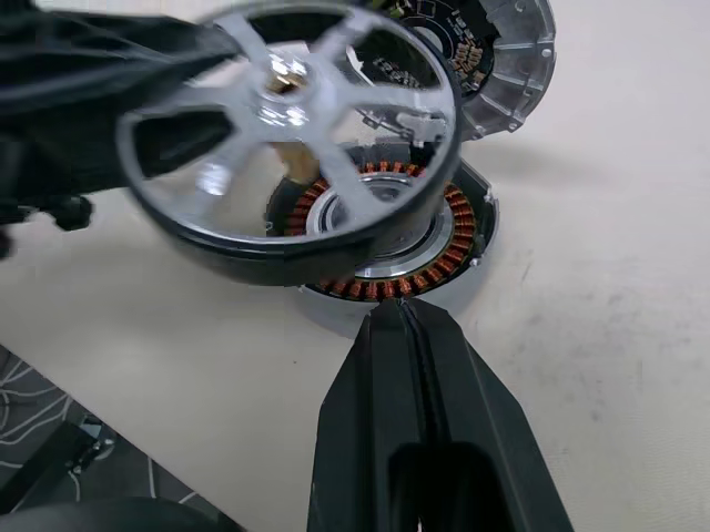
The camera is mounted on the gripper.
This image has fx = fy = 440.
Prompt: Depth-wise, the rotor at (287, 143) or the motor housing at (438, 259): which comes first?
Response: rotor

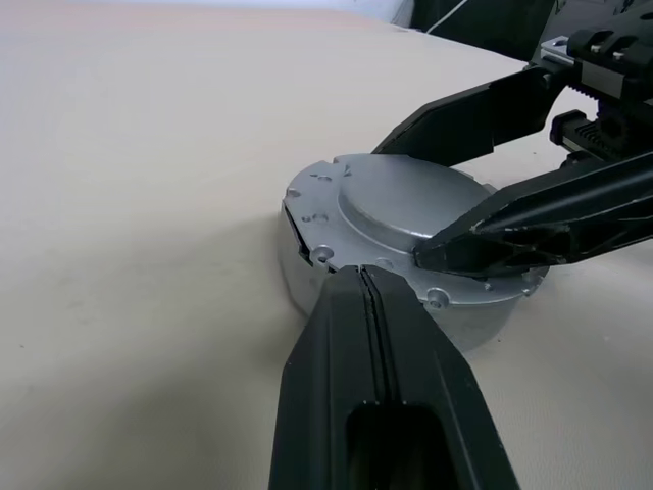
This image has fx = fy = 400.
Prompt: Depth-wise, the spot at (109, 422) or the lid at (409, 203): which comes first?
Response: spot at (109, 422)

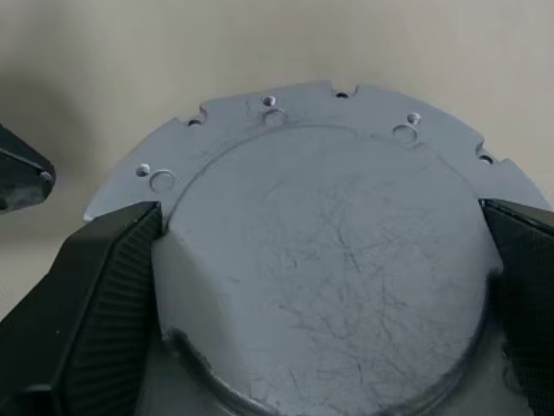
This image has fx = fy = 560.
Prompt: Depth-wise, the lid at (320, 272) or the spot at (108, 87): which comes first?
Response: lid at (320, 272)

